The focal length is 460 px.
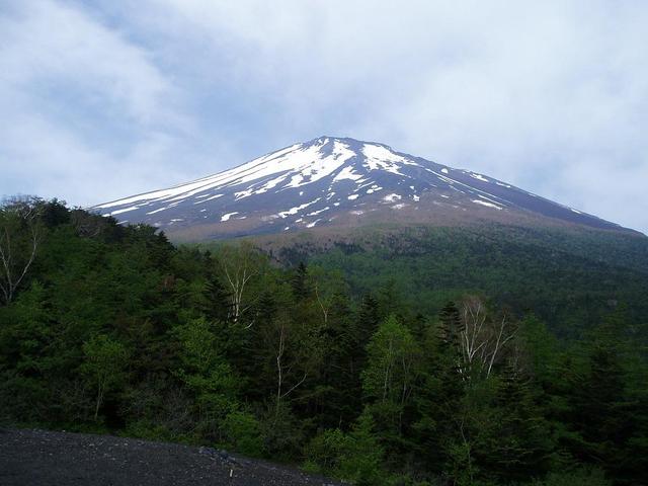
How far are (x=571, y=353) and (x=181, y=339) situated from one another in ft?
77.9

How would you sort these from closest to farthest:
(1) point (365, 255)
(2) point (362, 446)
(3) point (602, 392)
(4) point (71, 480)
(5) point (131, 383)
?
(4) point (71, 480)
(2) point (362, 446)
(5) point (131, 383)
(3) point (602, 392)
(1) point (365, 255)

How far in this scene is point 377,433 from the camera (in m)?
21.3

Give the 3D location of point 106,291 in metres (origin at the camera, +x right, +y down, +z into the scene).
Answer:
(-10.27, 2.27, 21.98)

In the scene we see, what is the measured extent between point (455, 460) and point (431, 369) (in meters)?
5.23

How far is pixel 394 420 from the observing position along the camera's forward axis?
22.6 metres

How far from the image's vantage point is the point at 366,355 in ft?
81.5

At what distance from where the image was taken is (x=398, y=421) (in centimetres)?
2284

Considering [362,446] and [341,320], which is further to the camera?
[341,320]

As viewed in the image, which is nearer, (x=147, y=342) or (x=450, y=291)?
(x=147, y=342)

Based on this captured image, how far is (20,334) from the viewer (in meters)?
18.7

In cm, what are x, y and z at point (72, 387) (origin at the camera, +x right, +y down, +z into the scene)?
(-985, 565, 1820)

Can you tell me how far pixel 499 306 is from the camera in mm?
44562

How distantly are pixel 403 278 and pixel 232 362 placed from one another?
1759 inches

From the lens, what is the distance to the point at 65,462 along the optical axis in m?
10.1

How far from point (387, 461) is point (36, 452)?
1346 centimetres

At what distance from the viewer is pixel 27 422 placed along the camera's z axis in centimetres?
1609

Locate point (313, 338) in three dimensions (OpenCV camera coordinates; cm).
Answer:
(-53, 478, 2323)

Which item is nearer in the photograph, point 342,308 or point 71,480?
point 71,480

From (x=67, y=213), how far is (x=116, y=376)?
1999 centimetres

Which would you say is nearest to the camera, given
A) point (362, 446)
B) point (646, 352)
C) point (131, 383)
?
point (362, 446)

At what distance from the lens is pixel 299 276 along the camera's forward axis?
105 ft

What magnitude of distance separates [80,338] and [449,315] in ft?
61.4
